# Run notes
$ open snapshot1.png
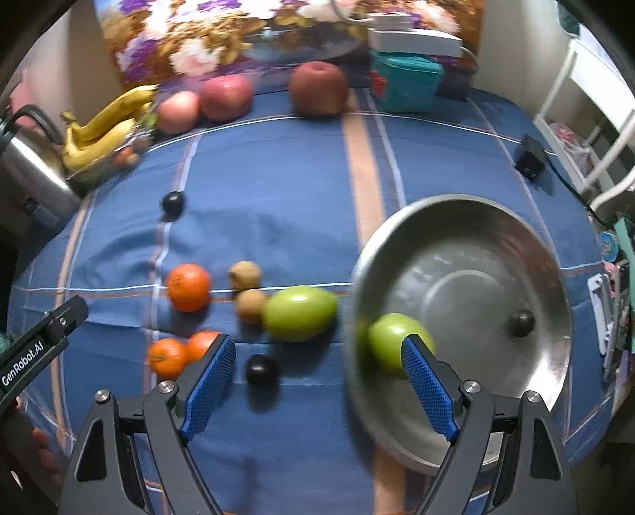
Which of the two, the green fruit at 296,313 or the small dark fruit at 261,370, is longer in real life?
The green fruit.

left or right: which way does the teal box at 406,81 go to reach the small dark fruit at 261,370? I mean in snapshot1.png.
Left.

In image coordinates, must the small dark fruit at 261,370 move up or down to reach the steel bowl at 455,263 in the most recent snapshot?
Up.

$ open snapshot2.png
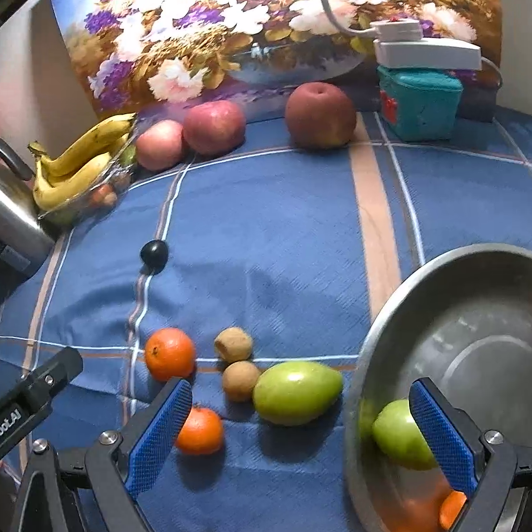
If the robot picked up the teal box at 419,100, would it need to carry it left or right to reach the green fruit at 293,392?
Left.

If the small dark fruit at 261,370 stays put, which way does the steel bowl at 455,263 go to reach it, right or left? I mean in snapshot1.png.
Left.

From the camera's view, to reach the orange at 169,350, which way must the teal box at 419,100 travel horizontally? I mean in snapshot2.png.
Left.

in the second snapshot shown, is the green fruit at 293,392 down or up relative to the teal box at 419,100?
Down.

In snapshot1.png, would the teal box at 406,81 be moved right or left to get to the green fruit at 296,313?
Left.

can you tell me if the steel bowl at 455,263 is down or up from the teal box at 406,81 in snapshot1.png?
Down.

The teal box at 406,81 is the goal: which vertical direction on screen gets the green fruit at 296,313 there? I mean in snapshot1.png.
Up.

